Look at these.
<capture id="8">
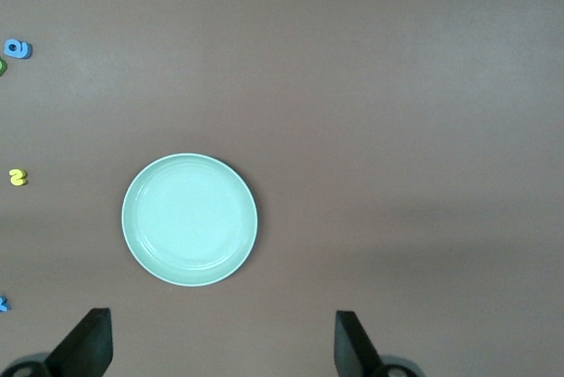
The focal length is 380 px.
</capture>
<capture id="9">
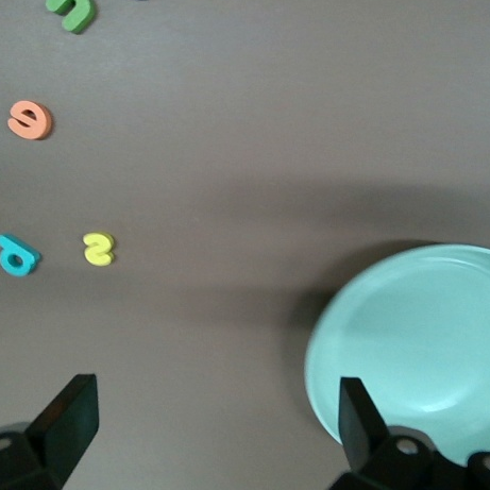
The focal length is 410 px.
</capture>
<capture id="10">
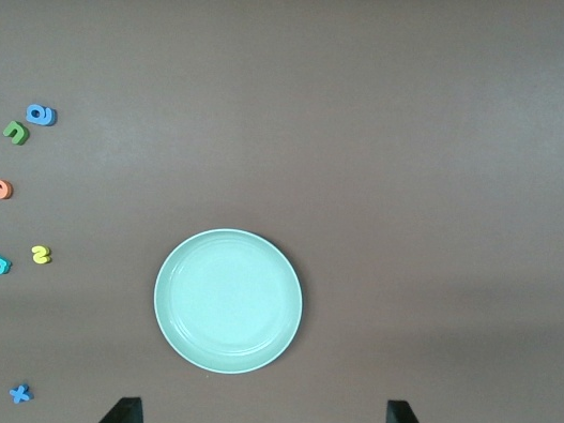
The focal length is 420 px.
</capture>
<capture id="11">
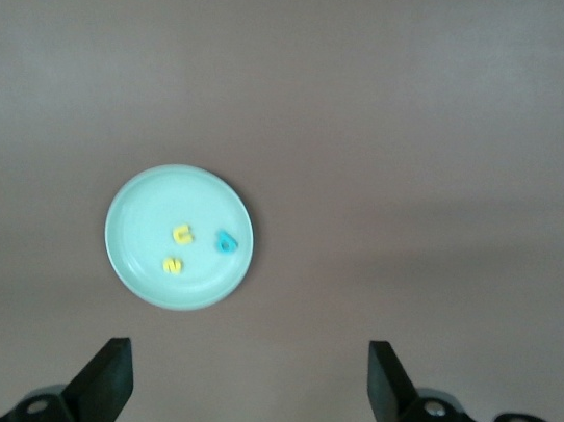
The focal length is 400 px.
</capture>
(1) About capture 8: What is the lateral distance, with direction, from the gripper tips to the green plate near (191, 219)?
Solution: About 7.7 cm to the left, I think.
